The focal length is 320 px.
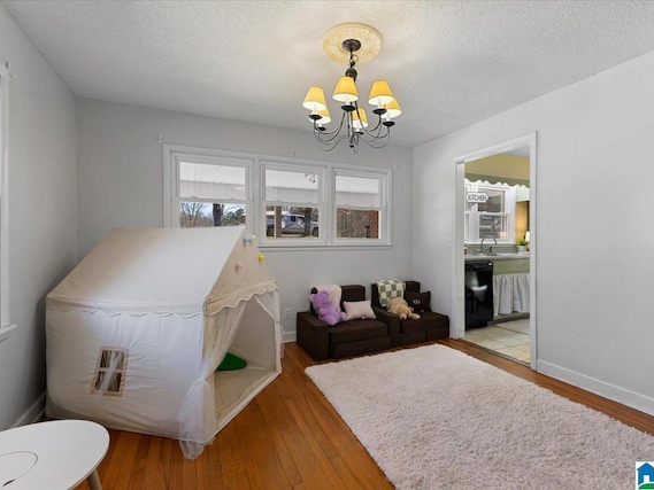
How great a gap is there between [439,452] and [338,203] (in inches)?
124

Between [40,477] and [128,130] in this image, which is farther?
[128,130]

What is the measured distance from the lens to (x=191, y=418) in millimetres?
1989

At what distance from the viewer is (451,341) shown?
4.04 m

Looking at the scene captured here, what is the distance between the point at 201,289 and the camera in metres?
2.12

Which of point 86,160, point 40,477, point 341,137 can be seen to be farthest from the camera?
point 341,137

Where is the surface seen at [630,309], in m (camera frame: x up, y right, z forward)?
(-0.51, 2.39, 2.39)

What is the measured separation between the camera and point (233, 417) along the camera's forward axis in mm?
2381

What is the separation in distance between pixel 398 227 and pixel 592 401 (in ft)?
9.64

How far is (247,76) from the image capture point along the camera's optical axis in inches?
109

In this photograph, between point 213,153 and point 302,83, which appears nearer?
point 302,83

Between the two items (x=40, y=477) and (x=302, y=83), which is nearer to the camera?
(x=40, y=477)

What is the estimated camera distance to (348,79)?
2.07 m

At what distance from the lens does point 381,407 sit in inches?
96.1

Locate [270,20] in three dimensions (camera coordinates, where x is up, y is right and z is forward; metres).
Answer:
(1.43, -0.35, 2.04)

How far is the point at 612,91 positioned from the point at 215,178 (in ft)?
12.8

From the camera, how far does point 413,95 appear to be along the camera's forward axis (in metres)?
3.08

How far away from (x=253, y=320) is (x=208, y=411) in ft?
3.65

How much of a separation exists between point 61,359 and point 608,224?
13.9ft

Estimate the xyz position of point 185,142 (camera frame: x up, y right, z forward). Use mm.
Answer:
(1151, -1579, 3660)

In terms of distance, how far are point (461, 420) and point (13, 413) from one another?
2982 millimetres

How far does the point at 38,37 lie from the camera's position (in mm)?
2322

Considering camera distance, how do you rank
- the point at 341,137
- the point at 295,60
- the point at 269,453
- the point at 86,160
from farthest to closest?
the point at 341,137 > the point at 86,160 > the point at 295,60 > the point at 269,453
